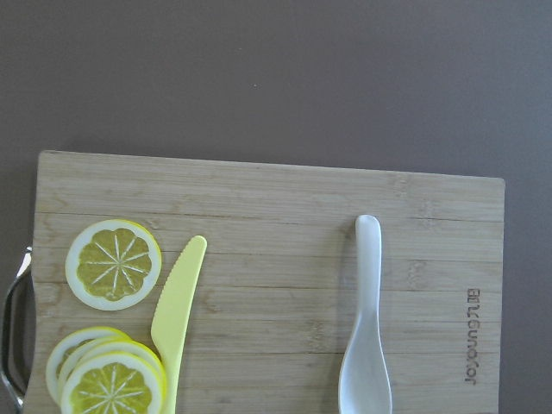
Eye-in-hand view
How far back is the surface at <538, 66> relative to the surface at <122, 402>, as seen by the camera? ~0.079 meters.
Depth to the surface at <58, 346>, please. ~0.251 meters.
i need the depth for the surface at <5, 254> ~0.266 meters.
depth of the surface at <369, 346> ~0.269 meters.
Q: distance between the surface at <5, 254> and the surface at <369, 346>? ~0.251 meters.
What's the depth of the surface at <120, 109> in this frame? ~0.279 meters.
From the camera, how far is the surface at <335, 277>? ~0.276 meters.
